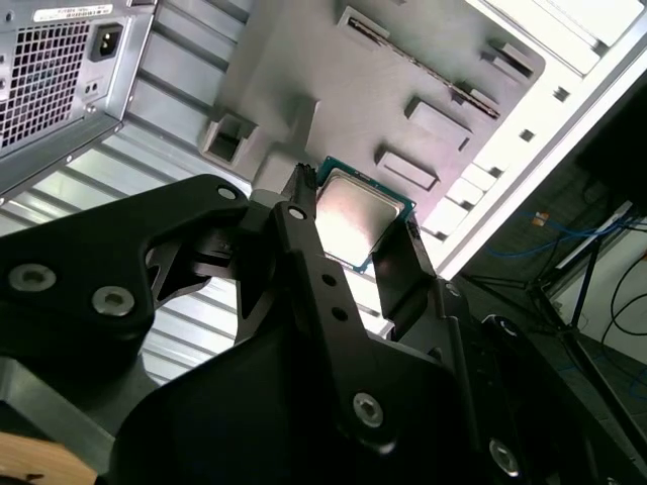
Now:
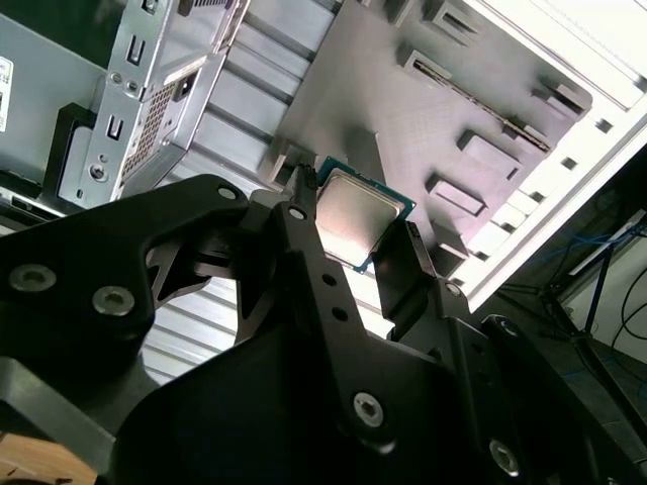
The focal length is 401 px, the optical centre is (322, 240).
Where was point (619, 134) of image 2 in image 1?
[576, 103]
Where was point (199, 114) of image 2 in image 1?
[131, 82]
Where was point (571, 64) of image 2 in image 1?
[521, 24]
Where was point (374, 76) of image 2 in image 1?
[312, 38]
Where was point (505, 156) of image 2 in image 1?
[456, 125]
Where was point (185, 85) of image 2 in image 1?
[105, 44]
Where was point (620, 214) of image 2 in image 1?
[608, 207]
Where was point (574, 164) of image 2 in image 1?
[532, 135]
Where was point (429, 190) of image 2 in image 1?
[376, 162]
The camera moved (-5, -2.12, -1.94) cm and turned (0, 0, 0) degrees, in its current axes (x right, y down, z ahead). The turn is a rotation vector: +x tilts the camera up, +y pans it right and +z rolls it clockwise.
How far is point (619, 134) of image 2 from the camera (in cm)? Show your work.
Same point in image 1: (576, 103)
Lens distortion: small
Corrected for the turn = (576, 103) rotated by (0, 0, 0) degrees = (576, 103)
Shift in x = 576 - 619 = -43 px
Pixels from centre = 576 - 322 = 254 px
Depth = (focal length * move right - pixels from centre * move ahead) / shift = (401 * (-5) - 254 * (-1.94)) / (-43) = (-2005 - (-492.76)) / (-43) = -1512.24 / (-43) = 35.2 cm
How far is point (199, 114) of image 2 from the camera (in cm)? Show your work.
Same point in image 1: (131, 82)
Lens distortion: small
Corrected for the turn = (131, 82) rotated by (0, 0, 0) degrees = (131, 82)
Shift in x = 131 - 199 = -68 px
Pixels from centre = 131 - 322 = -191 px
Depth = (focal length * move right - pixels from centre * move ahead) / shift = (401 * (-5) - (-191) * (-1.94)) / (-68) = (-2005 - 370.54) / (-68) = -2375.54 / (-68) = 34.9 cm
